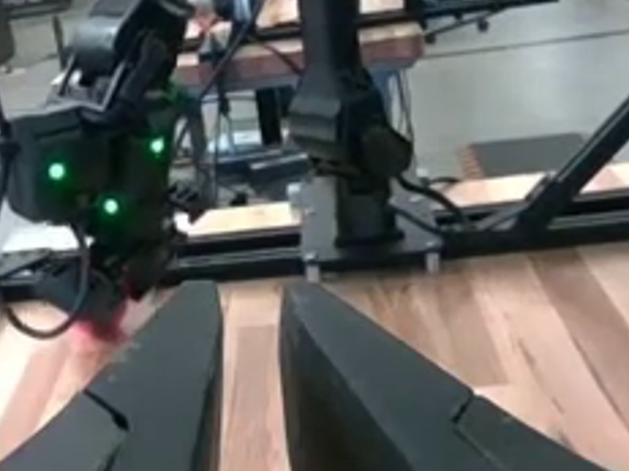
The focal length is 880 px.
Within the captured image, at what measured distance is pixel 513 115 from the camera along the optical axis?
3381mm

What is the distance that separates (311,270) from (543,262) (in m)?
0.20

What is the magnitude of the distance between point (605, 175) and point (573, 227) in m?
0.12

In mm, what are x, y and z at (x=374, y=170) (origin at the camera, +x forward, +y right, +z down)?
(785, 49, -58)

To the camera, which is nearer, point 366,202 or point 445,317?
point 445,317

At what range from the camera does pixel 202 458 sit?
0.229ft

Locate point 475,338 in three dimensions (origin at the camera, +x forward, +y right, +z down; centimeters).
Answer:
(69.7, 11.7, 7.7)

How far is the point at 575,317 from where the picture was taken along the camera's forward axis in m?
0.71

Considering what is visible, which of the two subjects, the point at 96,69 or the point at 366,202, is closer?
the point at 96,69

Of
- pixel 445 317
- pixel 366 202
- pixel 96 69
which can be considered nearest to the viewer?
pixel 96 69

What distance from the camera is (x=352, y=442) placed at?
0.08 m

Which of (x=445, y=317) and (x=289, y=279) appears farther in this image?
(x=289, y=279)

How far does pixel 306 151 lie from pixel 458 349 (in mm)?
229

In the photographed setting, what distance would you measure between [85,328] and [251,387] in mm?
189

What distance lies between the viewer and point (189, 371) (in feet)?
0.26

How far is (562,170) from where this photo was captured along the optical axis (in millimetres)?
802

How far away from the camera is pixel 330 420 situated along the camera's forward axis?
84mm

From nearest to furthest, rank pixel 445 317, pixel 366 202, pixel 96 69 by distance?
pixel 96 69 < pixel 445 317 < pixel 366 202

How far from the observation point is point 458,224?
82.5cm

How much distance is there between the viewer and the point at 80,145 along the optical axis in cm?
61.0

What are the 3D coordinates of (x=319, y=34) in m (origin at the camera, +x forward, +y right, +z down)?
(0.708, 0.003, -0.162)

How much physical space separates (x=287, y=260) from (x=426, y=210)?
0.14m

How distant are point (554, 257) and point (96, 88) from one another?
16.61 inches
